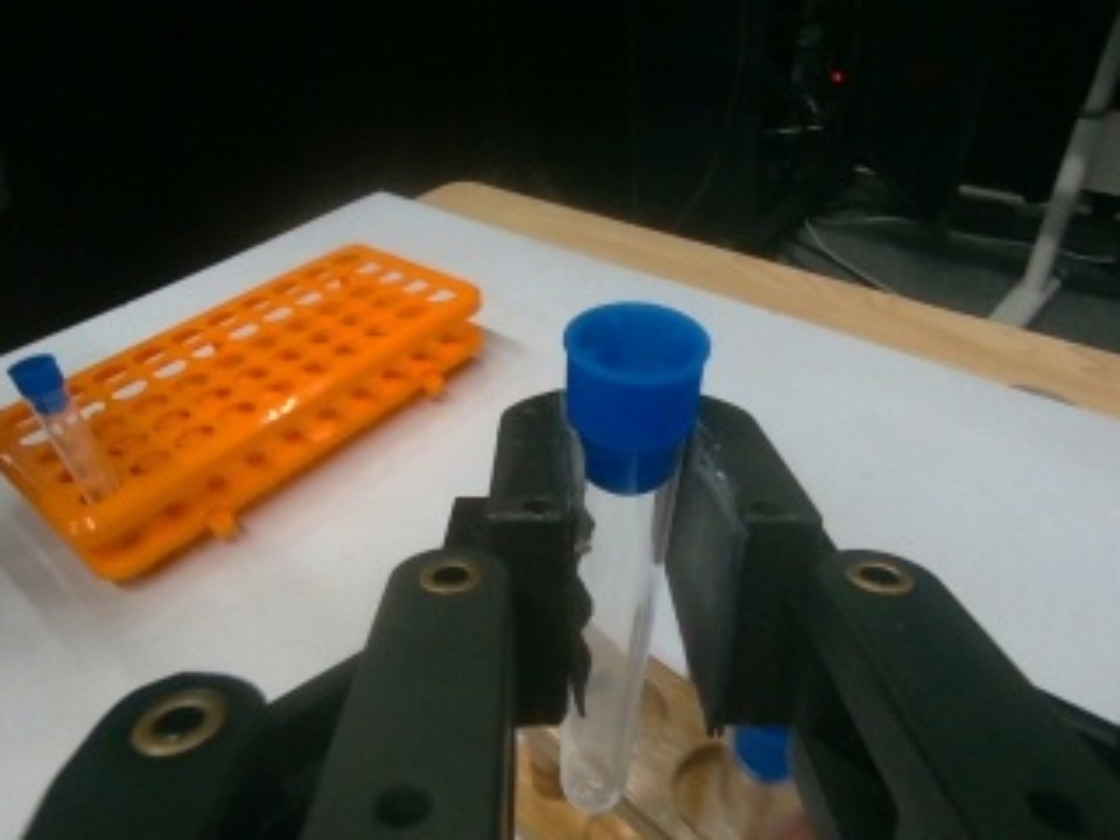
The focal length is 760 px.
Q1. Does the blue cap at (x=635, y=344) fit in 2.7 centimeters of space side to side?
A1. Yes

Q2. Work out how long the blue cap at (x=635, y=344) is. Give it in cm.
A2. 2 centimeters

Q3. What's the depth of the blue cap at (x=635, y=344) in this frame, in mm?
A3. 75 millimeters

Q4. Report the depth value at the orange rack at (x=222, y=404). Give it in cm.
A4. 37 centimeters

